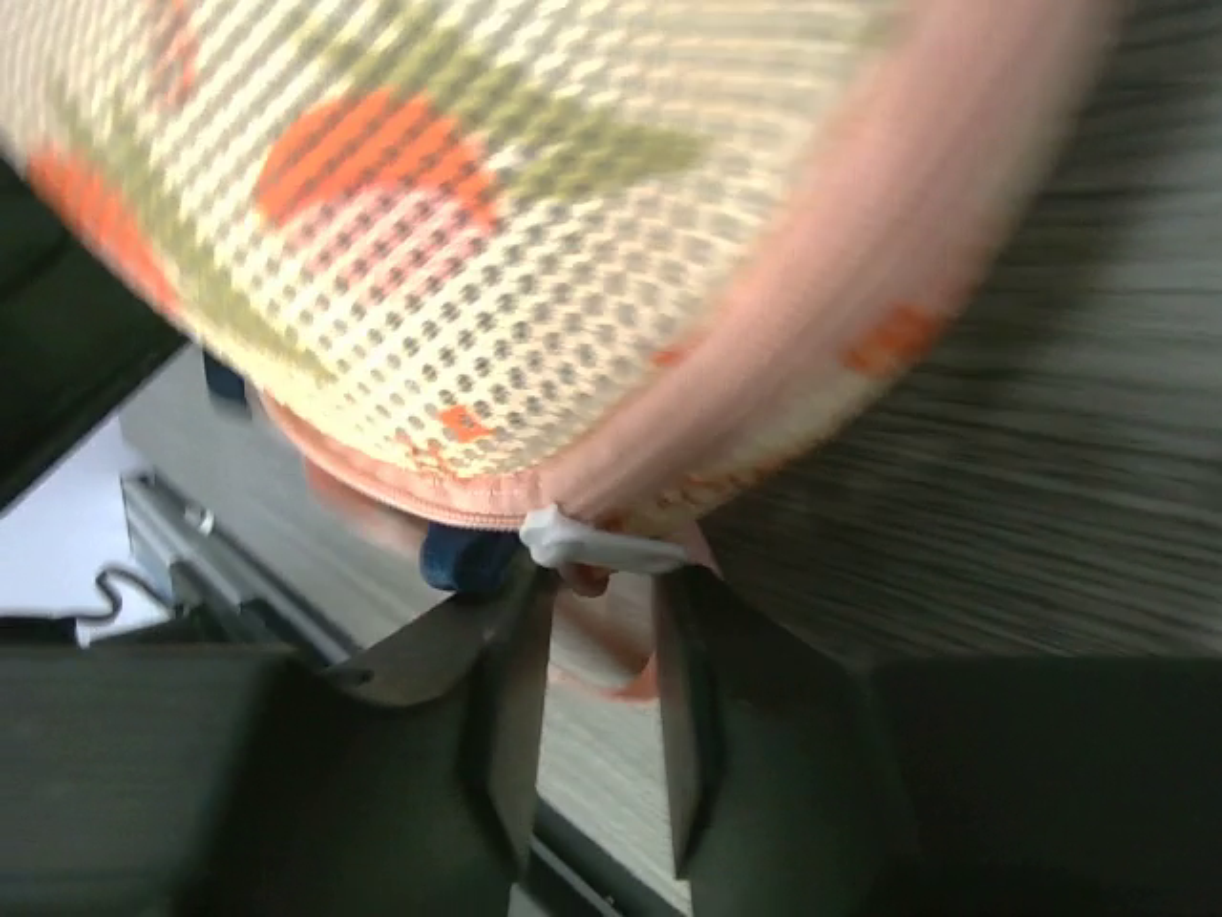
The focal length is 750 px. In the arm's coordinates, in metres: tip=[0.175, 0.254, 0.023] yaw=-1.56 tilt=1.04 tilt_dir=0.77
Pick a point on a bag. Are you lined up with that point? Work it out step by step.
Bag: at (587, 258)
Where the gripper would land if it went straight down: (649, 535)
Error right in the picture ≈ 0.045 m (measured parallel to the ground, though from here the point appears left of the landing spot)
Error up in the picture ≈ 0.053 m
Picture right, in the arm's axes = (cos(yaw), sin(yaw)) = (cos(-1.56), sin(-1.56)) = (0.011, -1.000)
Picture up, in the arm's axes = (-sin(yaw), cos(yaw)) = (1.000, 0.011)
Move = error right × picture right + error up × picture up = 0.045 × (0.011, -1.000) + 0.053 × (1.000, 0.011) = (0.053, -0.044) m
Goal = tip + move = (0.175, 0.254) + (0.053, -0.044) = (0.228, 0.210) m
Distance to move = √(0.053² + (-0.044)²) = 0.069 m
Lined up (within 0.02 m)? 0.069 ≥ 0.02, so no
